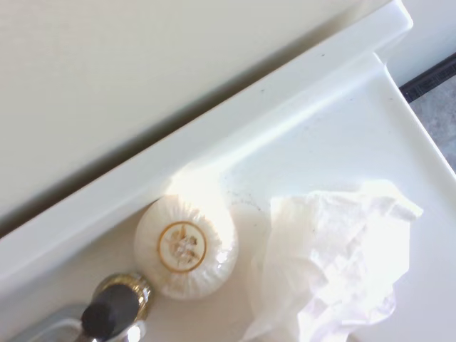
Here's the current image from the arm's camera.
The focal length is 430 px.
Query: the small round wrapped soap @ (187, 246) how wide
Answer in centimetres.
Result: about 6.2 centimetres
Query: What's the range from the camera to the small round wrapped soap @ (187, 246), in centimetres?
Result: about 24.7 centimetres
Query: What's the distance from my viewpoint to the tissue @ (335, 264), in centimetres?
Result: about 23.7 centimetres
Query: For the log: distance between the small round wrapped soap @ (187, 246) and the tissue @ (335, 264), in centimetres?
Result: about 8.4 centimetres
